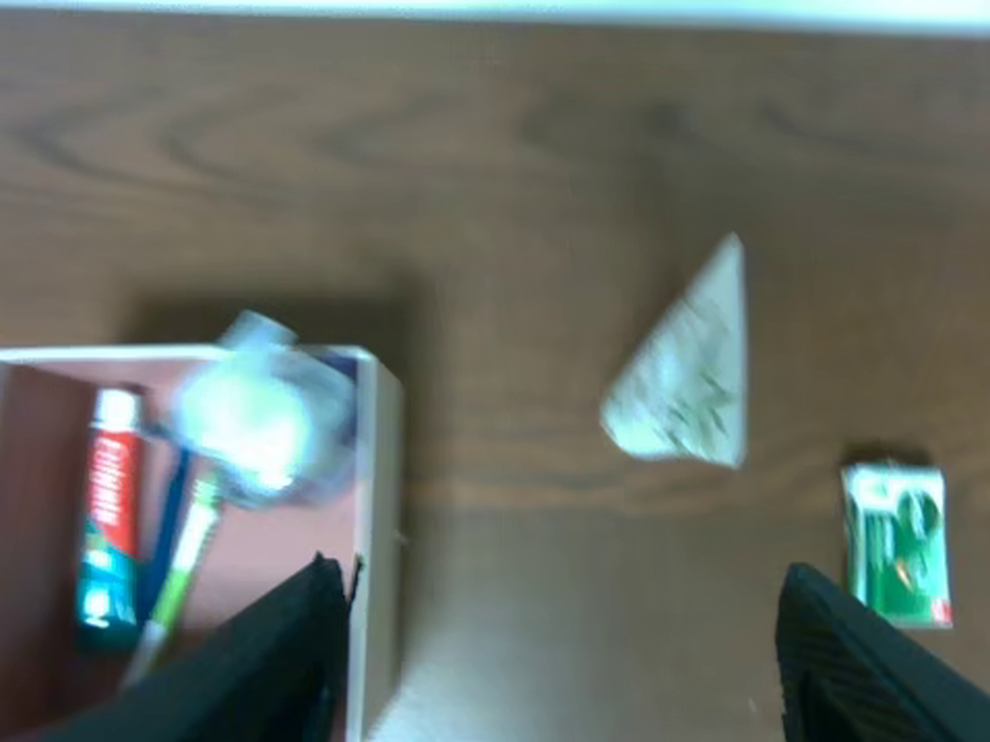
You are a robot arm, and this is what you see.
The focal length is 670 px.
Query: How much farther forward along the gripper's pointing direction is the green Dettol soap packet at (x=893, y=492) than the fingertips? Use centimetres.
Result: 25.8cm
Query: Which side of the fingers is the green Dettol soap packet at (x=893, y=492) on, and how far over? Use centimetres.
Result: 19.5cm to the right
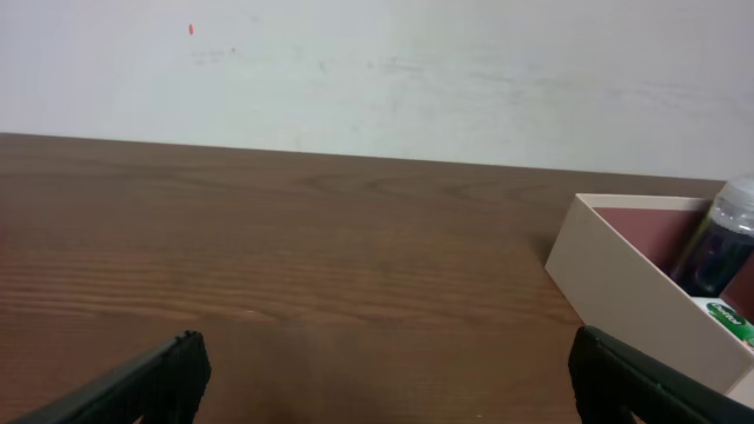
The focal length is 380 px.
Query: How much farther forward along the gripper's pointing direction is the bottle at (x=719, y=249) than the fingertips? Use centimetres.
Result: 22.9cm
Query: Which side of the fingers is the bottle at (x=719, y=249) on, and how far over? Use centimetres.
Result: 31.3cm to the right
